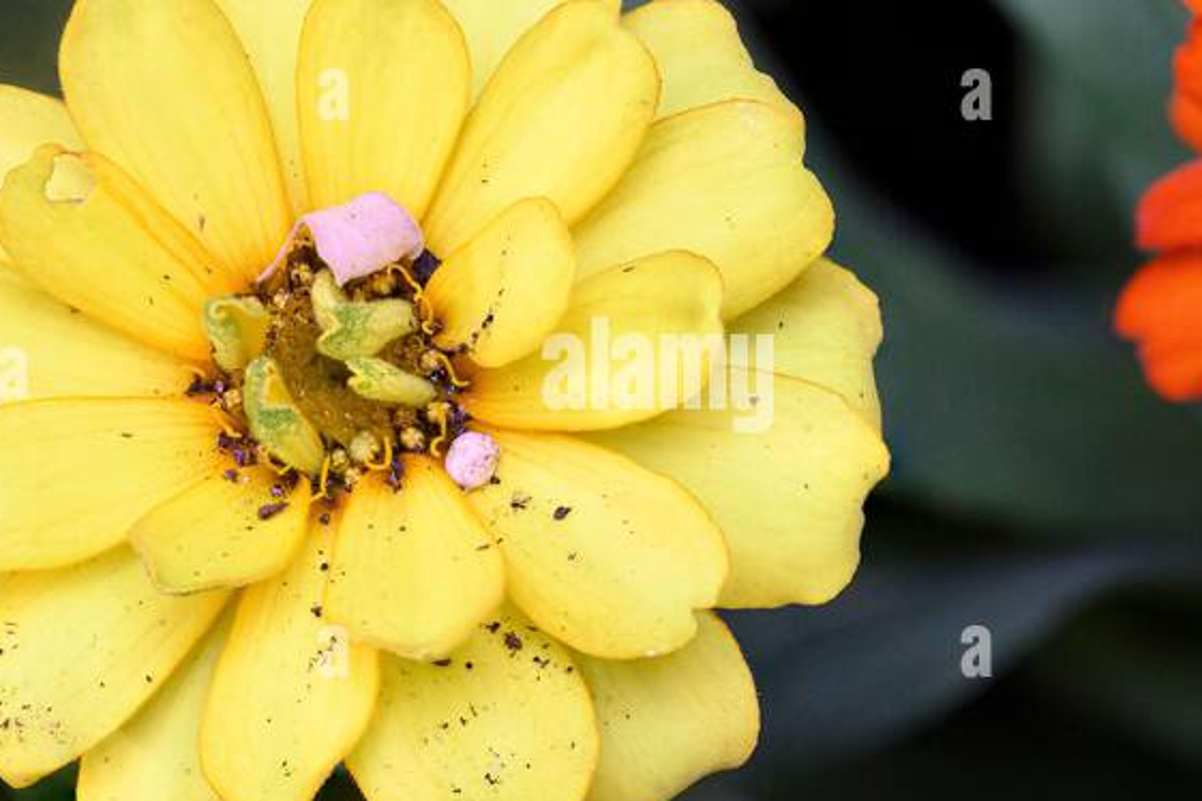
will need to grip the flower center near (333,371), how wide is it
approximately 0.5 inches
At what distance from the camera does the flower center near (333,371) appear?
approximately 7.7 inches
